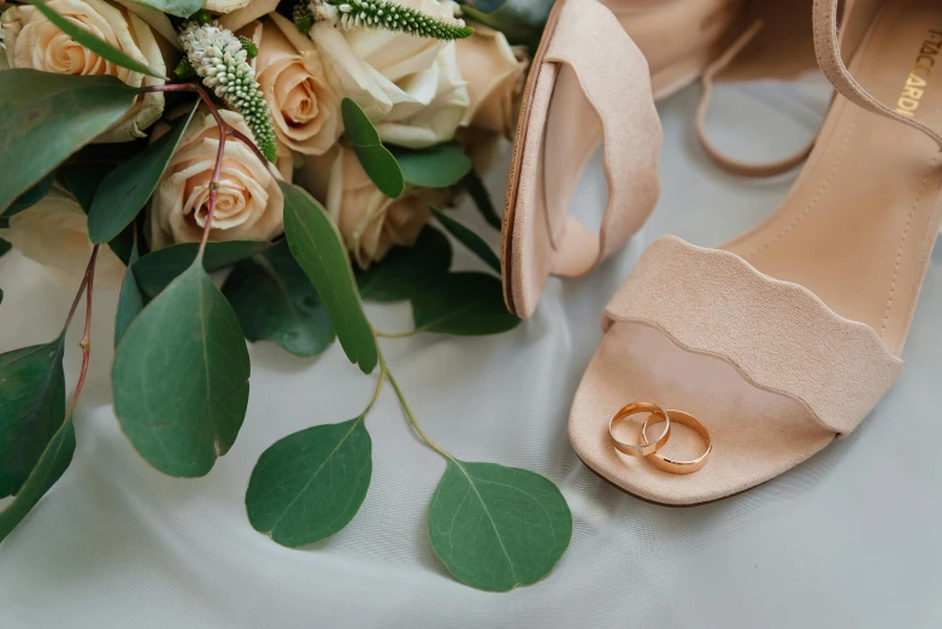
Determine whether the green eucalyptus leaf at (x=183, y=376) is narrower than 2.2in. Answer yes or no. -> Yes.
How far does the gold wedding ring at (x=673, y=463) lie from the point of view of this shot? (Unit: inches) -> 14.6
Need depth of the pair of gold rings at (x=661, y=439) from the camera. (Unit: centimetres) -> 37.7
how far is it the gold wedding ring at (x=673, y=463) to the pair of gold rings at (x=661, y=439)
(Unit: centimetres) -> 0.9
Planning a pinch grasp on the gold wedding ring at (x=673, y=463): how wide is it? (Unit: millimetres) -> 20
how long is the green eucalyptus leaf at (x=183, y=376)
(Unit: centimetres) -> 6.0
